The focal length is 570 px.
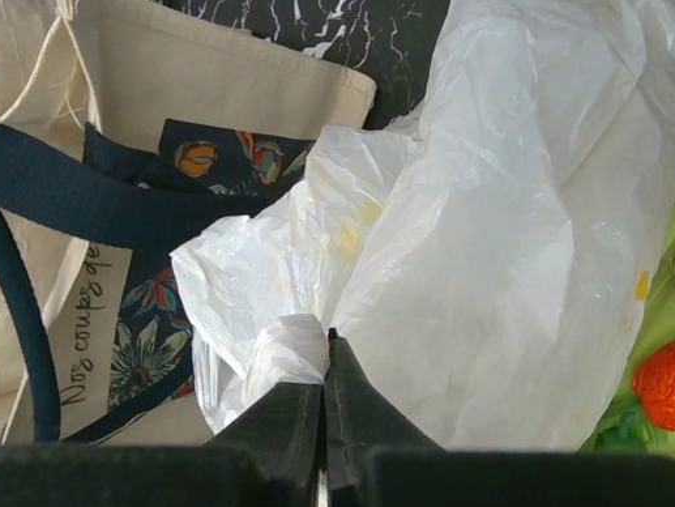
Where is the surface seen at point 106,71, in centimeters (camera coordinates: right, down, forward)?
(-11.7, -9.2, 28.7)

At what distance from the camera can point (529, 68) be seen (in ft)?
0.677

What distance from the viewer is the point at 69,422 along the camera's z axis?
37.7 centimetres

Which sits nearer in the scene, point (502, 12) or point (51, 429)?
point (502, 12)

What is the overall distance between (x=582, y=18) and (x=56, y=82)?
228 mm

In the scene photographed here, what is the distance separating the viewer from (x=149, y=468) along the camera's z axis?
32mm

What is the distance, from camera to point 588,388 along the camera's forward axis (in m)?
0.206

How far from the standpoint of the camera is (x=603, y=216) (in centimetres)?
20.9

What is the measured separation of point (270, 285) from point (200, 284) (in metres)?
0.036

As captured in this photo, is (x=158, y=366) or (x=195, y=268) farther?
(x=158, y=366)

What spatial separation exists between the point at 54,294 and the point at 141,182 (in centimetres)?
7.7

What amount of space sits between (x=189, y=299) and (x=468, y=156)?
0.127 meters

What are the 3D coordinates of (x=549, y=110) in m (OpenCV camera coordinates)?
(0.075, -0.051, 0.204)

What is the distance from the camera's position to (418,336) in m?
0.173

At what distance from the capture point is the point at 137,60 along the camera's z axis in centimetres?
30.7

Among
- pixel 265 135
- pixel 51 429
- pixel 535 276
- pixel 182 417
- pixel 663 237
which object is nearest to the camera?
pixel 535 276

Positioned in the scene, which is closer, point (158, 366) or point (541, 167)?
point (541, 167)

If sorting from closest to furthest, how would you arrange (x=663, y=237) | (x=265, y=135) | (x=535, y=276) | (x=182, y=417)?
(x=535, y=276) < (x=663, y=237) < (x=265, y=135) < (x=182, y=417)

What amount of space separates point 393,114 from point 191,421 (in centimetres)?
29.7

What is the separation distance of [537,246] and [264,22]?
1.181ft

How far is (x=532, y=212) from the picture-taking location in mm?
193

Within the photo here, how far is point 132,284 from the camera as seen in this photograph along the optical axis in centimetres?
37.8

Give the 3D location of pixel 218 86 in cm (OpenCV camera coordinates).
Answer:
(-7.2, -10.1, 34.7)
